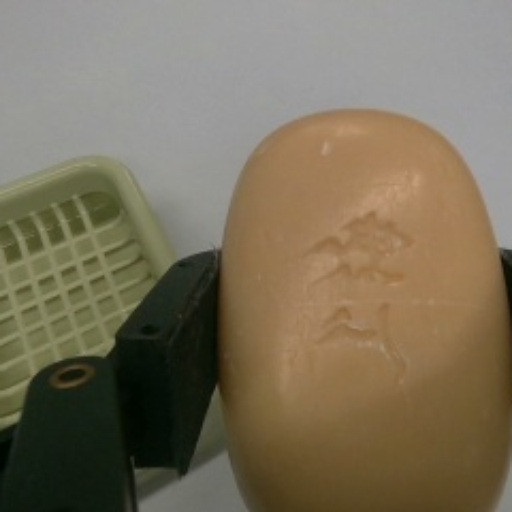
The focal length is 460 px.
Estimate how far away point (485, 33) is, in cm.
28.6
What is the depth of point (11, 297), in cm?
17.6
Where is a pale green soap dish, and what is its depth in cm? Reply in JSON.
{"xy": [37, 261], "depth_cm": 18.3}
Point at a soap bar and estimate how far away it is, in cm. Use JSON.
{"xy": [368, 348], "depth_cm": 7.3}
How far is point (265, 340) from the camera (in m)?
0.076
